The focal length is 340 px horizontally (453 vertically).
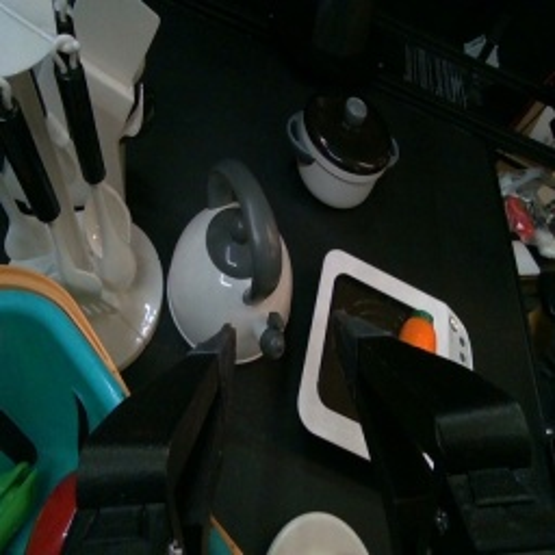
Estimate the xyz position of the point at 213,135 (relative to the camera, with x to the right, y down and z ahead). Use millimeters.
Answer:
(-96, -160, 501)

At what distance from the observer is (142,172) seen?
44.6 cm

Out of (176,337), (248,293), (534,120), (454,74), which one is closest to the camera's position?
(248,293)

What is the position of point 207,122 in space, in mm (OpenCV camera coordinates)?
(-107, -178, 509)

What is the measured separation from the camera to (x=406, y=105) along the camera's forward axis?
64.4 cm

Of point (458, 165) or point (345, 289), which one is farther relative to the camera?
point (458, 165)

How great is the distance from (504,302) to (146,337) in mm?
495

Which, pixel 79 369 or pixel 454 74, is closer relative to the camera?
pixel 79 369

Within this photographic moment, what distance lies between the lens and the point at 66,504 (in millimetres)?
225

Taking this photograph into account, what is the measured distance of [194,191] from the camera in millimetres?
453

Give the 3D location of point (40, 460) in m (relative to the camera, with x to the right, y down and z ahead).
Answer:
(-0.189, 0.107, 0.266)

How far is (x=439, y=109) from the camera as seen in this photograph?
653mm

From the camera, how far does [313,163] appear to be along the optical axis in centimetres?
46.3

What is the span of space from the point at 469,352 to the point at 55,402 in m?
0.42

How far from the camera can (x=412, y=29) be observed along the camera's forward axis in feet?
2.45

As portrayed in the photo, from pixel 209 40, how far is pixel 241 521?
0.56 metres

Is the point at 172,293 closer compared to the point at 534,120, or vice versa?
the point at 172,293

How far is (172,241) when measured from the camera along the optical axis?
415 millimetres

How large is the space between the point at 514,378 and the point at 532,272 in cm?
49.9

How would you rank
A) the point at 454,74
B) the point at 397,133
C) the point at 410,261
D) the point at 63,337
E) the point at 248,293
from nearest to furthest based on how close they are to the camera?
1. the point at 63,337
2. the point at 248,293
3. the point at 410,261
4. the point at 397,133
5. the point at 454,74

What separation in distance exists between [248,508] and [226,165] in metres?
0.24

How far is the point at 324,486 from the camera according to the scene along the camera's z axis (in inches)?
13.50

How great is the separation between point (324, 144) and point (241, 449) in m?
0.30
